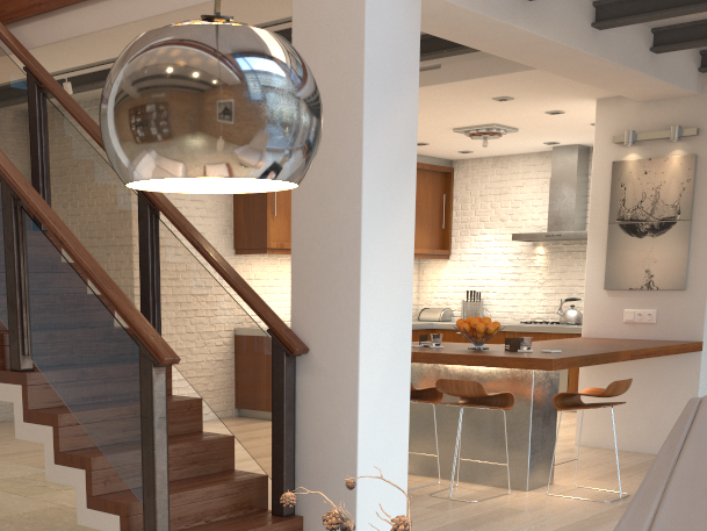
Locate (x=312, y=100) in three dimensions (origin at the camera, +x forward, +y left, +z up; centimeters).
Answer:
(147, 6, 22)

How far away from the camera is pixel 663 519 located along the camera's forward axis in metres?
3.34

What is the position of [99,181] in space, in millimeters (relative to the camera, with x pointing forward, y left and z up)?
(6105, 1496, 489)

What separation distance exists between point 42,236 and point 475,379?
323 centimetres

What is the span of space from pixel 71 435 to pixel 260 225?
5.47 metres

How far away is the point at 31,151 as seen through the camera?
6.45 meters

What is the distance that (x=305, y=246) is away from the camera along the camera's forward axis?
521cm

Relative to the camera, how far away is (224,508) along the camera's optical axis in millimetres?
5067

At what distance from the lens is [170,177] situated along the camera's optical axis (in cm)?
140

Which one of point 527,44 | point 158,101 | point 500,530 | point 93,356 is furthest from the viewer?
point 527,44

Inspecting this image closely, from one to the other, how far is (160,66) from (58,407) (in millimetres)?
4100

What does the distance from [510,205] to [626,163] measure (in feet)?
12.3

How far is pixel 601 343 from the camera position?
7.92 m

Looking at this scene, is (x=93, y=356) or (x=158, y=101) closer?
(x=158, y=101)

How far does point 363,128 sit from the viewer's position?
5.02 meters

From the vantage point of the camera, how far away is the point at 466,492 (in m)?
6.69

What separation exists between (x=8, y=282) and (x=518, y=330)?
7.39m

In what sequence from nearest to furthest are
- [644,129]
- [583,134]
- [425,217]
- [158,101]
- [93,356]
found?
[158,101], [93,356], [644,129], [583,134], [425,217]

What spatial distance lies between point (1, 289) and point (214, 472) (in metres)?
1.46

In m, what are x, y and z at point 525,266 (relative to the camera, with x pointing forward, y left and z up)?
(12.22, -1.97, -0.04)

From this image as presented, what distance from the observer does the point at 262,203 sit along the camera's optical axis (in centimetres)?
1022

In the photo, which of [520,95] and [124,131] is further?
[520,95]

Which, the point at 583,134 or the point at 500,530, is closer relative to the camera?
the point at 500,530
